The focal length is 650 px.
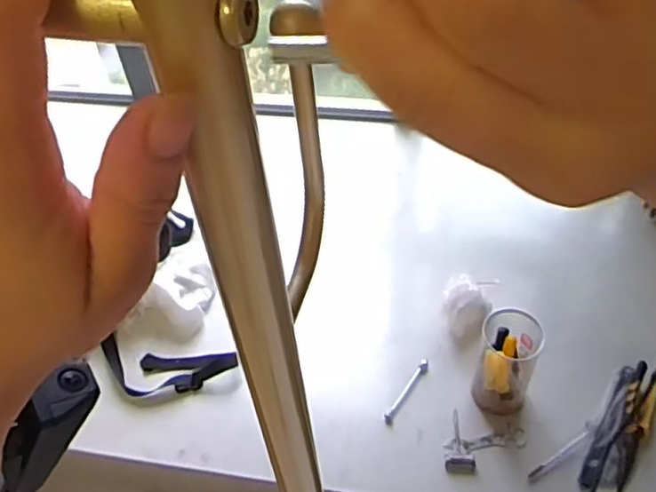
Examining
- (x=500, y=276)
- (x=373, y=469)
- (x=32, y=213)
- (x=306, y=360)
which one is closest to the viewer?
(x=32, y=213)

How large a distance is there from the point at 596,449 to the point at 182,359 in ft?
2.27

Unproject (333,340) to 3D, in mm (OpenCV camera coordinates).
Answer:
(10, 171, 1175)

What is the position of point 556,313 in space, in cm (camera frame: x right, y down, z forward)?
(43.9, 13.0, 125.0)

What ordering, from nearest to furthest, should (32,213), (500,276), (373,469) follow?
(32,213) < (373,469) < (500,276)

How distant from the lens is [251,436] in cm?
106.9

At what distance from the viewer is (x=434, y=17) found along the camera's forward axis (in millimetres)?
114

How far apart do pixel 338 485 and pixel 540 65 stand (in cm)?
99.3

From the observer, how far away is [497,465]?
3.302 feet

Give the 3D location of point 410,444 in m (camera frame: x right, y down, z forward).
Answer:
(0.131, 0.317, 1.042)

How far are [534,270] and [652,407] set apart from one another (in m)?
0.34

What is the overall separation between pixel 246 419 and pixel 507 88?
1023 millimetres

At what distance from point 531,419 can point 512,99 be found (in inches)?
42.36

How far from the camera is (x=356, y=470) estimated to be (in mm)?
1022

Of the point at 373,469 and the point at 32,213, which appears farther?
the point at 373,469

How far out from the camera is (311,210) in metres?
0.27

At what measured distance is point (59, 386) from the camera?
26.7 cm

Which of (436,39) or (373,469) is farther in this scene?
(373,469)

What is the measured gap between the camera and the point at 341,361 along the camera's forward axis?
1157 mm

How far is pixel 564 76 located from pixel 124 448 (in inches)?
41.54

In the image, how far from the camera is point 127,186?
14.5 cm

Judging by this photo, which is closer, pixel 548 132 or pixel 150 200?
pixel 548 132

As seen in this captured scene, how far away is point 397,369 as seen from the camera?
3.723 feet
